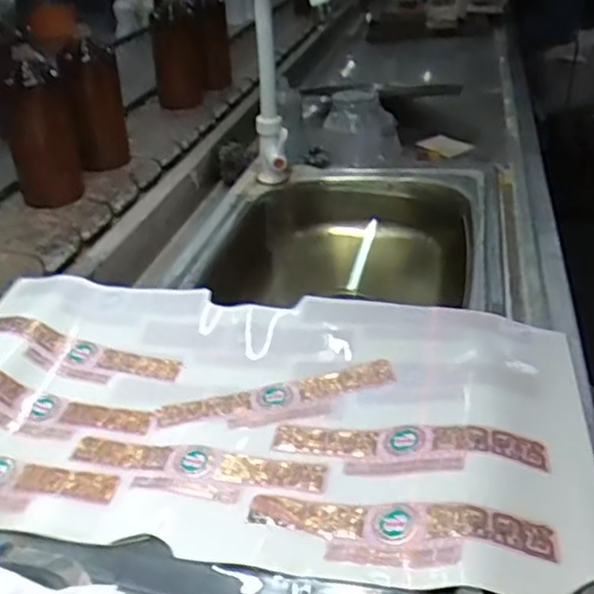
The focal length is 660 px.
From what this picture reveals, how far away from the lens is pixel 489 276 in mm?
668

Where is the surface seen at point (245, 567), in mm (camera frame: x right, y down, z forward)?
(-31, 165, 402)

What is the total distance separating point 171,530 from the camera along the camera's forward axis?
1.404 feet

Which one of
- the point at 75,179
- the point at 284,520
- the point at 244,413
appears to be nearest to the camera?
the point at 284,520

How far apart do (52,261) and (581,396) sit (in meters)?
0.528

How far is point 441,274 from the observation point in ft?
2.674

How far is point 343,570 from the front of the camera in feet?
1.300

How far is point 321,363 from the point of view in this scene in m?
0.556

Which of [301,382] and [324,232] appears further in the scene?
[324,232]

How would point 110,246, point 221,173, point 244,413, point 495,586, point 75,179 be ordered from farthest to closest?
point 221,173
point 75,179
point 110,246
point 244,413
point 495,586

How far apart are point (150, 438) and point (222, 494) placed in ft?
0.273

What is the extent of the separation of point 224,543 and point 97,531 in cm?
8.8

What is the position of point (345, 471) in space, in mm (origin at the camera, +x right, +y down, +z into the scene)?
(34, 122, 466)

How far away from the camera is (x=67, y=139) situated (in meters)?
0.870

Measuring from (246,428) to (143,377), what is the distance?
0.115 metres

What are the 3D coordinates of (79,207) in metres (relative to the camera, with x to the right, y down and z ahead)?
(-0.281, -0.116, 0.839)

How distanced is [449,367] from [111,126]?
618 mm

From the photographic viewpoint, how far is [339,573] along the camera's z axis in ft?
1.296

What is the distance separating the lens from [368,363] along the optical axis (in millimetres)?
547

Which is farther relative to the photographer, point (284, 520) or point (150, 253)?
point (150, 253)

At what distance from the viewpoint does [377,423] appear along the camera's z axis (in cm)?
49.6

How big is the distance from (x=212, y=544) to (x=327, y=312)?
235 mm
